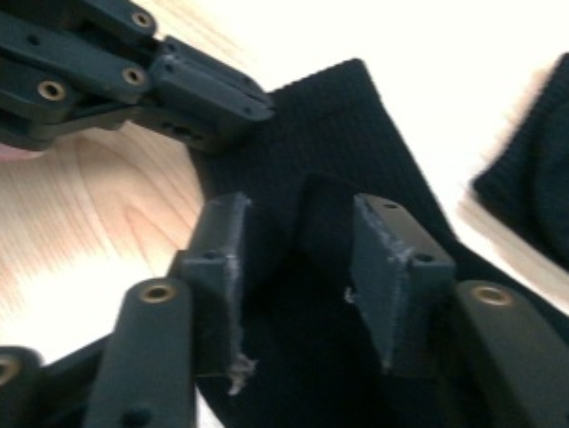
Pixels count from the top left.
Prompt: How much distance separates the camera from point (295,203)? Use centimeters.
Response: Maybe 13.1 cm.

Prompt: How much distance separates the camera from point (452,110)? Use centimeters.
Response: Maybe 15.7 cm.

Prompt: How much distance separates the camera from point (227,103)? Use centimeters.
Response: Maybe 12.3 cm.

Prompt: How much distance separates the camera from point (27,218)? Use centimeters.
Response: Maybe 14.9 cm.

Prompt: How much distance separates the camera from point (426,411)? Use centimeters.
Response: Maybe 9.9 cm.

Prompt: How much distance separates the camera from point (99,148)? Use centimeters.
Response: Maybe 15.8 cm.

